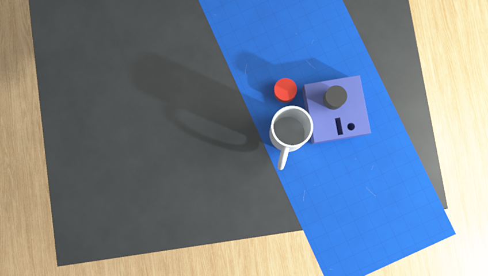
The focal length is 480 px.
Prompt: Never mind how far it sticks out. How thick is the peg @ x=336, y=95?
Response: Approx. 4 cm

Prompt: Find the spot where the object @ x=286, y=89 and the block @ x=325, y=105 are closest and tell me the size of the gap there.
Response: Approx. 1 cm

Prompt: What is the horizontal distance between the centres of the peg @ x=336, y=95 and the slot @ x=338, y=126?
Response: Approx. 5 cm

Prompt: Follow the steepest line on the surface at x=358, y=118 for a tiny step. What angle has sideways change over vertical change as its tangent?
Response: Approx. 90 deg

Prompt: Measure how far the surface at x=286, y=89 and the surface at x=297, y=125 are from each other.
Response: Approx. 7 cm

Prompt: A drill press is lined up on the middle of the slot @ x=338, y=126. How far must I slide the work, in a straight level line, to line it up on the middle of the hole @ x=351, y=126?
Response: Approx. 2 cm

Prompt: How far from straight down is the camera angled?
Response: Approx. 6 deg

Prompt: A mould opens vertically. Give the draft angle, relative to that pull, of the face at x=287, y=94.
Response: Approx. 90 deg

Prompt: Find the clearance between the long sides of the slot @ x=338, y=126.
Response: Approx. 1 cm

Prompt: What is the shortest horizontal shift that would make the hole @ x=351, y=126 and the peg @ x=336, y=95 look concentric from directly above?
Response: Approx. 6 cm

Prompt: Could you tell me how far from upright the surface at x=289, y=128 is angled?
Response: Approx. 90 deg

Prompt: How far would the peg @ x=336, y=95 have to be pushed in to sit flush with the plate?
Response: Approx. 3 cm

